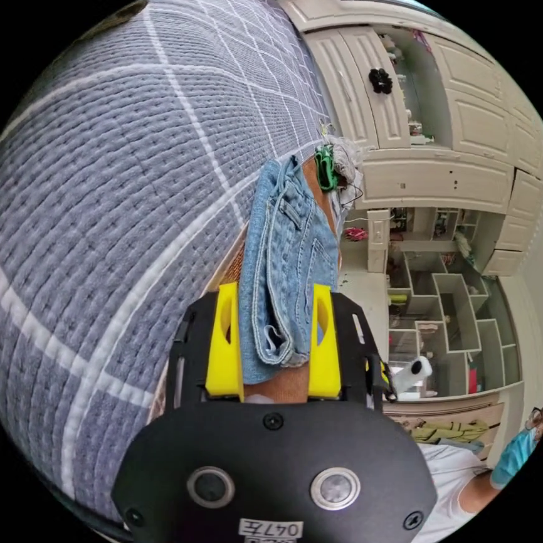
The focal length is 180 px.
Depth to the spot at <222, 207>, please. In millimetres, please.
Approx. 316 millimetres
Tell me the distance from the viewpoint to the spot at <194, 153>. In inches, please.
Approx. 9.8 inches
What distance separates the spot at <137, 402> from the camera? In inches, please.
Approx. 5.5 inches
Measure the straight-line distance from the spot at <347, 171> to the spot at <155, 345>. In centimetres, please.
Approx. 199.2 centimetres
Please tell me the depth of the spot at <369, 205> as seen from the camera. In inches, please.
Approx. 95.6 inches
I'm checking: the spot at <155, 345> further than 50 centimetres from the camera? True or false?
False
